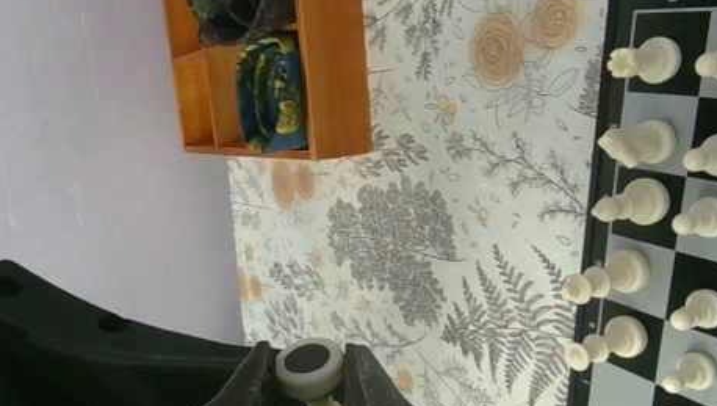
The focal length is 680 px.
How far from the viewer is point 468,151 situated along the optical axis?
1.341 ft

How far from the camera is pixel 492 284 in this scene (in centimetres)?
40.8

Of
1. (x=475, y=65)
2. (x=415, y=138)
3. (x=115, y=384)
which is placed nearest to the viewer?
(x=115, y=384)

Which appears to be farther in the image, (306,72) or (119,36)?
(119,36)

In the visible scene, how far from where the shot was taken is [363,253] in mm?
520

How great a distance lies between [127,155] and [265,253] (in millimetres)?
173

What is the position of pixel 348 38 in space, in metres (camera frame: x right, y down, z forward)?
(-0.008, -0.110, 0.469)

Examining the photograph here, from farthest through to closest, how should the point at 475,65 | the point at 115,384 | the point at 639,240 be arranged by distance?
1. the point at 475,65
2. the point at 639,240
3. the point at 115,384

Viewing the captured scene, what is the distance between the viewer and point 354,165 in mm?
510

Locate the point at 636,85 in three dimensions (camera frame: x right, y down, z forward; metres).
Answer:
(0.116, -0.049, 0.297)

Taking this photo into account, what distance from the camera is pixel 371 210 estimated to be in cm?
50.1

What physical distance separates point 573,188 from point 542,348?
9.5 cm

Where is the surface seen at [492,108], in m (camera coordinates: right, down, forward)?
(0.074, -0.051, 0.388)

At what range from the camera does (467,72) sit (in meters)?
0.401

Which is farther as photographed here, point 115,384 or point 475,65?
point 475,65

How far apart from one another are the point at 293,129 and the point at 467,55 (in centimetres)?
12.5

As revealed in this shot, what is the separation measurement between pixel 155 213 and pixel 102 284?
0.302 ft

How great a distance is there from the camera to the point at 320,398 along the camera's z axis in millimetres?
136

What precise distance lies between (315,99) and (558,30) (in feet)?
0.554

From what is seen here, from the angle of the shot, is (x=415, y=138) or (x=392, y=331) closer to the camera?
(x=415, y=138)

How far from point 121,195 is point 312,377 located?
59.9cm

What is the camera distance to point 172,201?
2.347 ft

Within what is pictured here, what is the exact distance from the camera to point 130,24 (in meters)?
0.663
